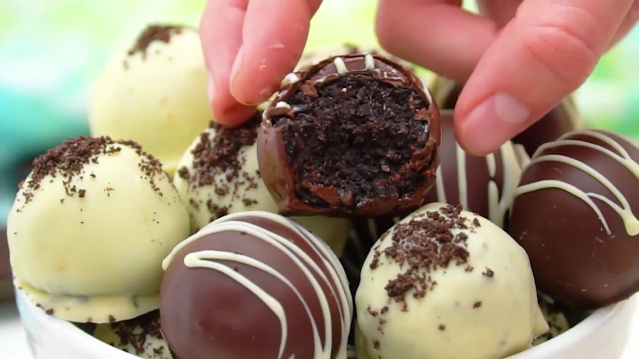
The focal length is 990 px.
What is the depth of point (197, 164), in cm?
20.6
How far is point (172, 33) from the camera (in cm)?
24.0
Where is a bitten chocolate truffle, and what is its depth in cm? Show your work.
Position in the image: (349, 139)
Edges: (259, 159), (439, 118)
Size in pixels = sqrt((439 - 259)^2 + (159 - 118)^2) = 185 px
Real size ≈ 3.4 cm
Distance = focal length * real size / size in pixels = 990 * 3.4 / 185 = 18.2 cm
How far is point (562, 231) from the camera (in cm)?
18.5
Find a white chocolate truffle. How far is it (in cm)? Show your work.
Position in the image: (94, 231)
Edges: (66, 318), (122, 141)
Size in pixels = sqrt((122 - 66)^2 + (318 - 141)^2) = 186 px
Real size ≈ 3.6 cm
Distance = focal length * real size / size in pixels = 990 * 3.6 / 186 = 19.2 cm
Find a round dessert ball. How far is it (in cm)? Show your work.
Position in the image: (447, 291)
Edges: (357, 291), (533, 289)
Size in pixels = sqrt((533 - 357)^2 + (291 - 289)^2) = 176 px
Real size ≈ 3.1 cm
Distance = focal length * real size / size in pixels = 990 * 3.1 / 176 = 17.4 cm
